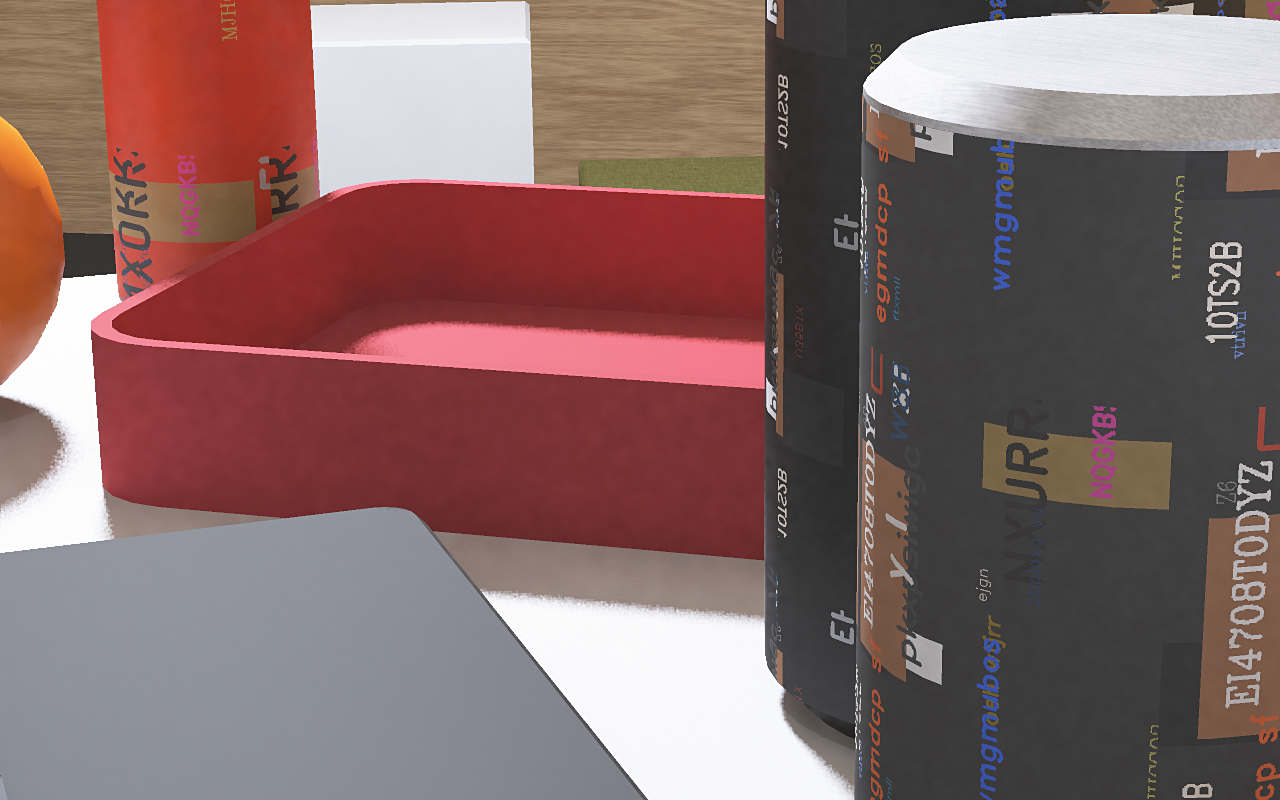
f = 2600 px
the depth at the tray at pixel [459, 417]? 49.9 centimetres
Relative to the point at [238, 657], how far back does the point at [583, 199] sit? 23.4 centimetres
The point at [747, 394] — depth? 48.1 centimetres
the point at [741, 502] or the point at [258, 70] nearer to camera the point at [741, 502]
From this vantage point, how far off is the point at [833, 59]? 37.6 centimetres
